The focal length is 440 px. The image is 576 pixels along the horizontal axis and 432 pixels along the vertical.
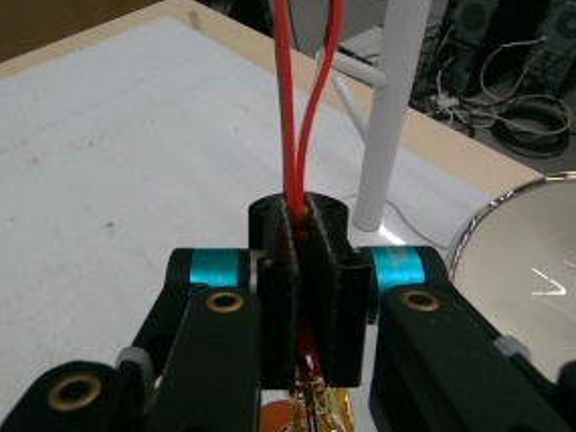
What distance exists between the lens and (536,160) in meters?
1.34

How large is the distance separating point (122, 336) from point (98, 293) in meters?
0.04

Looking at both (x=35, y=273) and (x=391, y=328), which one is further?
(x=35, y=273)

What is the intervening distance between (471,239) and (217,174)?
22.0cm

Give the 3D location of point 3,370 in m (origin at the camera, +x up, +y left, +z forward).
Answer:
(-0.099, 0.181, 0.263)

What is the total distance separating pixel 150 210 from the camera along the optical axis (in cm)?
35.4

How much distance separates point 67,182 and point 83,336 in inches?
6.29

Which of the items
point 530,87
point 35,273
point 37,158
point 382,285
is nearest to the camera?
point 382,285

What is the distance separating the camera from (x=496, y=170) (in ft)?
1.33

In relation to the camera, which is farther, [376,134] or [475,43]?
[475,43]

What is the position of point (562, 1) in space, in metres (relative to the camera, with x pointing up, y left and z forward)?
(0.616, -0.780, 1.323)

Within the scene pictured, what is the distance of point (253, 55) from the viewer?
52.4 centimetres

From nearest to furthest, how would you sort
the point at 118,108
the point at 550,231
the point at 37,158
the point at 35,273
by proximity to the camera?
the point at 550,231 → the point at 35,273 → the point at 37,158 → the point at 118,108

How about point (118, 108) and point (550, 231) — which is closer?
point (550, 231)

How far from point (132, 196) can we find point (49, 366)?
0.15m

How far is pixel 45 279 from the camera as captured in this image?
12.17 inches

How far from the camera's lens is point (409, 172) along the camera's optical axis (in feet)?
1.26

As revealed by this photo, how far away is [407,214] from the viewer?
345 mm

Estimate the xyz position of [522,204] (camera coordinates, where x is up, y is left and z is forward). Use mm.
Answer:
(6, -125, 247)

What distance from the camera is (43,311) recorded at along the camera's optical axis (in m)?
0.29

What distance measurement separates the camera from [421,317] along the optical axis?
0.07 metres

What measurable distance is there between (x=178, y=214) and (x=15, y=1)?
1723mm

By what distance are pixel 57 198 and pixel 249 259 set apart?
0.33 metres
